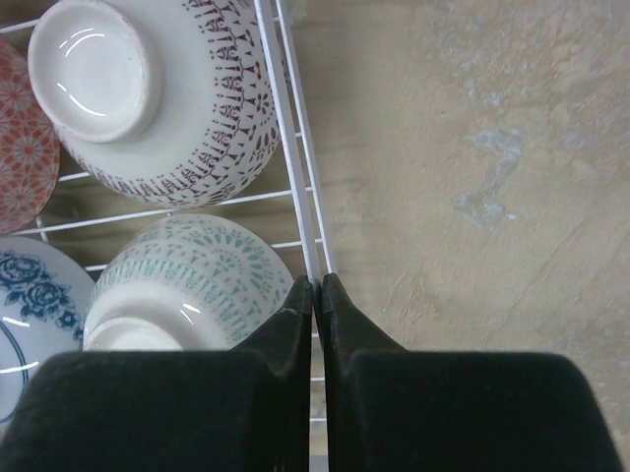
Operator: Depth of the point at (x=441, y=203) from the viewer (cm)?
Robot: The camera is 22.8 cm from the point at (x=441, y=203).
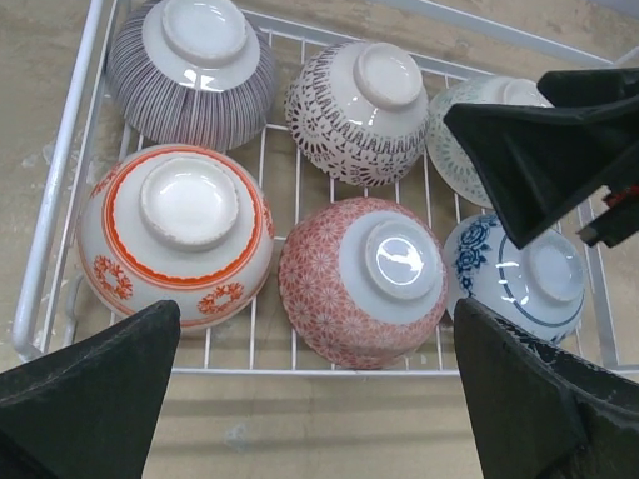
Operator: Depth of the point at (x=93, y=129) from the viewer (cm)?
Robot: The camera is 31.6 cm from the point at (x=93, y=129).
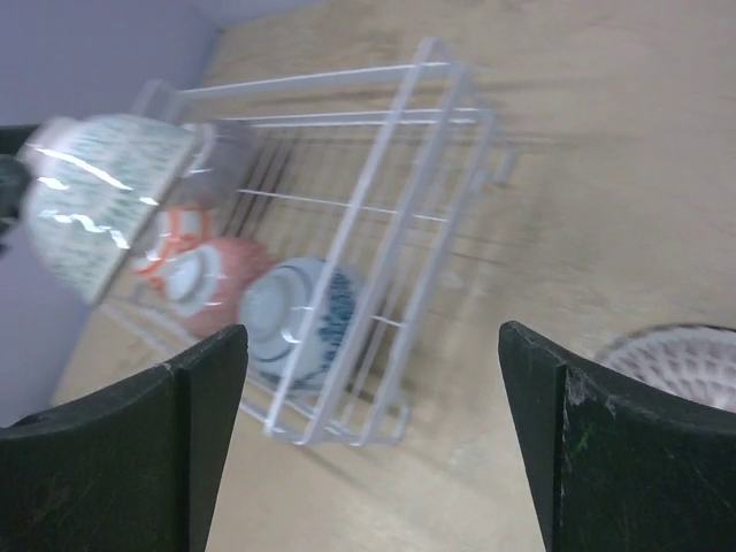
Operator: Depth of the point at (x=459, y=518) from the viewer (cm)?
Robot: The camera is 30.6 cm from the point at (x=459, y=518).
